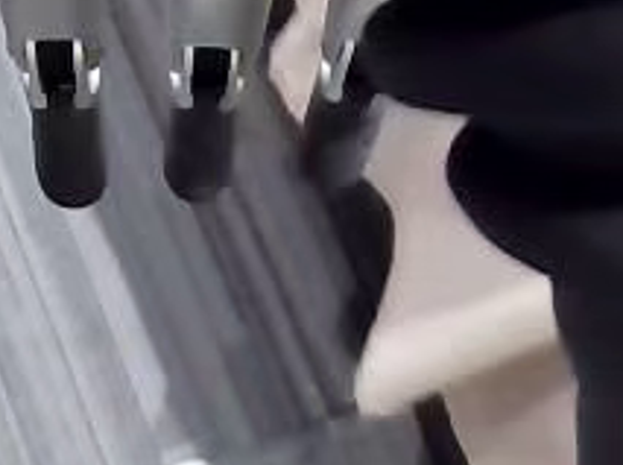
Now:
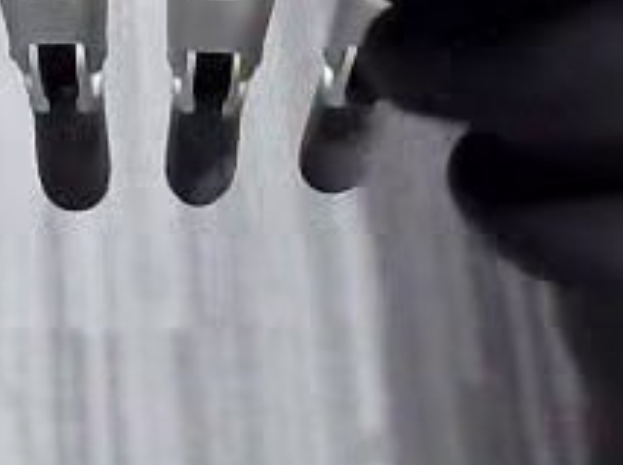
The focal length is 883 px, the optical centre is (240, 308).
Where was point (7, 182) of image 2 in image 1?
out of view
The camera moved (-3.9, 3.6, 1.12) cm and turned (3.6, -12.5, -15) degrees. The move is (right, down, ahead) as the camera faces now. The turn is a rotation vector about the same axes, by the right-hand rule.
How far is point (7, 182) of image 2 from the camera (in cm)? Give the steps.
In image 1: out of view, so can't triangulate
Depth ≈ 64.0 cm
